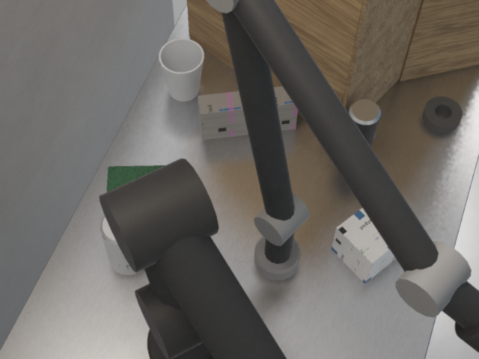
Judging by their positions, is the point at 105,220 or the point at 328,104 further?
the point at 105,220

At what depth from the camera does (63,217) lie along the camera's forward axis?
1700mm

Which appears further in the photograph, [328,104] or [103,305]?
[103,305]

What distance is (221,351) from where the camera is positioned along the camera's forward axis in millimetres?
1063

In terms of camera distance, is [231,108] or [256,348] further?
[231,108]

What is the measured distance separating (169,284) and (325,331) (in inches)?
14.75

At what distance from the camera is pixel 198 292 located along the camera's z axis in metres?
1.040

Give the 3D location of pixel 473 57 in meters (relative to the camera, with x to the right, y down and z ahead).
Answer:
(0.446, -0.232, 1.583)

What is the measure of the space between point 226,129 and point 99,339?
434 mm

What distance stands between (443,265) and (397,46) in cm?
63.9

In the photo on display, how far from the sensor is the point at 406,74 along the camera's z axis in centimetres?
157.1

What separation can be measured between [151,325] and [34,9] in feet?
1.733

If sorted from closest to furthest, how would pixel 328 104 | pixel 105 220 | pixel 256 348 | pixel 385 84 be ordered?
pixel 328 104, pixel 256 348, pixel 105 220, pixel 385 84

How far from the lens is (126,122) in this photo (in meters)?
1.533

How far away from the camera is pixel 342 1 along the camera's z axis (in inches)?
48.61

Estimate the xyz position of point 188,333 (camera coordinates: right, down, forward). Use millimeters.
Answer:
(-69, 208, 1117)

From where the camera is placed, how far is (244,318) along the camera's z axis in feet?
3.477

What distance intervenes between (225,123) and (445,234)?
0.428 meters

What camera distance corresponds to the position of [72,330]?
4.351 ft

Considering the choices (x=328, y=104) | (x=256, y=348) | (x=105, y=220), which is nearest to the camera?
(x=328, y=104)

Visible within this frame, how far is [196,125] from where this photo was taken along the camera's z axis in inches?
60.28

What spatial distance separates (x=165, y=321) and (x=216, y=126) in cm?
47.5

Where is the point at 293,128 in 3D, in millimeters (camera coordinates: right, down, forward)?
(98, -94, 1524)
